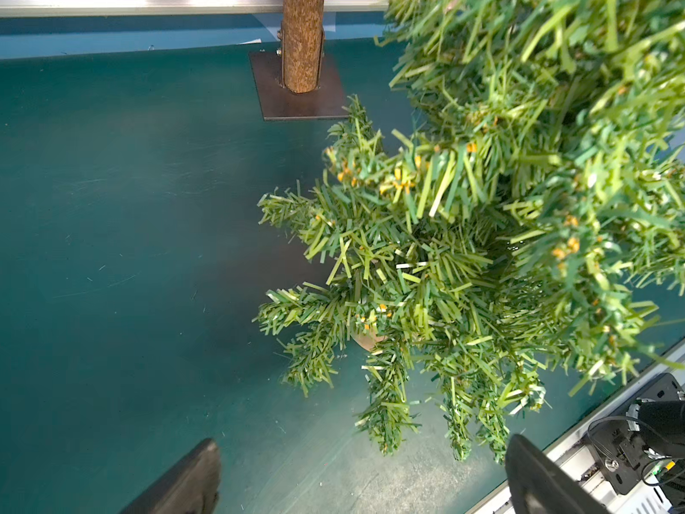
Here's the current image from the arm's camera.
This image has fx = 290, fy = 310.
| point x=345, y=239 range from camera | 144 mm |
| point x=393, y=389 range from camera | 191 mm |
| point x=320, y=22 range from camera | 411 mm |
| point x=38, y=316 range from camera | 304 mm |
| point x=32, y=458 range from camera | 258 mm |
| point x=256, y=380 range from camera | 308 mm |
